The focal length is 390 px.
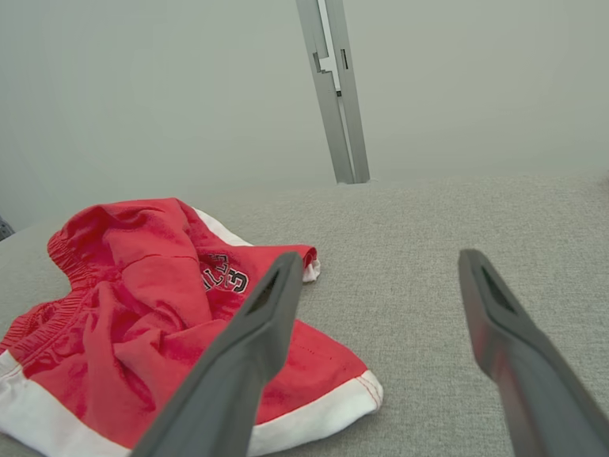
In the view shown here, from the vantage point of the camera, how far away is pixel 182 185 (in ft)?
3.169

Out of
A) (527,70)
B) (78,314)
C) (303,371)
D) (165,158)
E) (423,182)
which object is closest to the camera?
(303,371)

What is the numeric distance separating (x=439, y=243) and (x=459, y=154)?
0.479 meters

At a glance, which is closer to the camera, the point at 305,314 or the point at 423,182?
the point at 305,314

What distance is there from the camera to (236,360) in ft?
0.254

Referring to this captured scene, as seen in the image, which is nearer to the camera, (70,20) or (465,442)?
(465,442)

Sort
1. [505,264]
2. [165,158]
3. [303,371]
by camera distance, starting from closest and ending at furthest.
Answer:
[303,371]
[505,264]
[165,158]

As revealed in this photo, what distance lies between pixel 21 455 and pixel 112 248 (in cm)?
15.6

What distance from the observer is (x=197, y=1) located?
0.747 m

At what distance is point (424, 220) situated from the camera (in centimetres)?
36.7

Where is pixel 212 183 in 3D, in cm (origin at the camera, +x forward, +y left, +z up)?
(93.8, 20.7, 10.3)

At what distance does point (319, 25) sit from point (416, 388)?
0.670m

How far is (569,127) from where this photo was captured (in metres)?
0.647

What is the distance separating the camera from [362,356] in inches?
9.65

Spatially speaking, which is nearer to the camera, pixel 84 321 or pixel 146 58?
pixel 84 321

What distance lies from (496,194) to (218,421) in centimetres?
39.5

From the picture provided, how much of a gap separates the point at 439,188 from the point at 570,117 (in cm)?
41.1

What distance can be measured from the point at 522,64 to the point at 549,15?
82mm

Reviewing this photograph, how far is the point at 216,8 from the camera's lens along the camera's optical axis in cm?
74.2

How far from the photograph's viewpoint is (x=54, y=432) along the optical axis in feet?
0.834

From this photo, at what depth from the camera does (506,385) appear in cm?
7.0

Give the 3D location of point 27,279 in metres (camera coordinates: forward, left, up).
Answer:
(0.462, 0.297, -0.055)

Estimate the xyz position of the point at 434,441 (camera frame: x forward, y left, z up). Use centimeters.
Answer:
(19.1, -6.6, -11.0)
